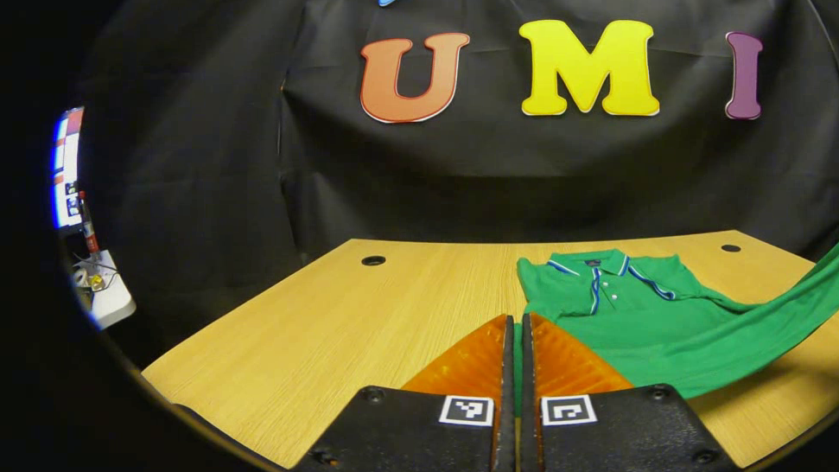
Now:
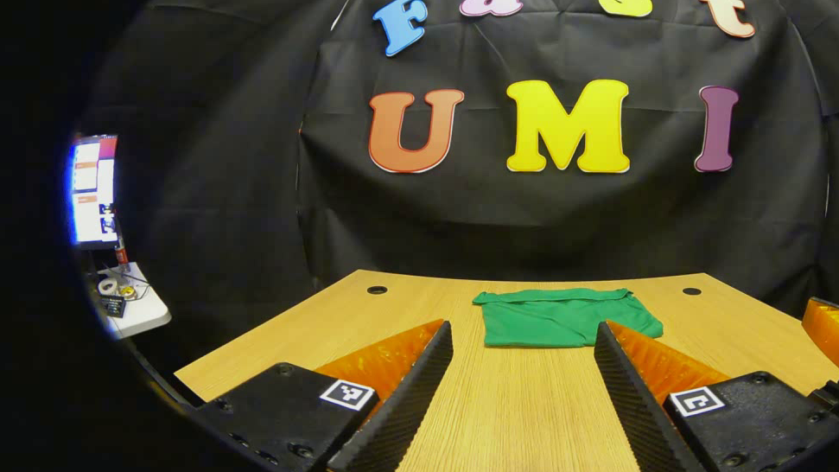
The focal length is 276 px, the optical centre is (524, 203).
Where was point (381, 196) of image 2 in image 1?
[375, 152]
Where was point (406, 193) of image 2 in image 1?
[404, 146]
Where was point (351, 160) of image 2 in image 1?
[340, 114]
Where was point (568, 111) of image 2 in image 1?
[590, 50]
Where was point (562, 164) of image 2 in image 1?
[585, 107]
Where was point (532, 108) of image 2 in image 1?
[549, 47]
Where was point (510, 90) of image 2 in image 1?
[523, 30]
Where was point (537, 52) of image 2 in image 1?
out of view
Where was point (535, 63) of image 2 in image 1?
[549, 4]
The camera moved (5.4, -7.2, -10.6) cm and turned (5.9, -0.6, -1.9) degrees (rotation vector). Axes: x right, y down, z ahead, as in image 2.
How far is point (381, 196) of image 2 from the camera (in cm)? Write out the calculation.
Same point in image 1: (375, 152)
Lens distortion: too large to triangulate
Depth by eye ≈ 73.6 cm
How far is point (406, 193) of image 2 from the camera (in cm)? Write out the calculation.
Same point in image 1: (404, 146)
Lens distortion: too large to triangulate
Depth by eye ≈ 72.8 cm
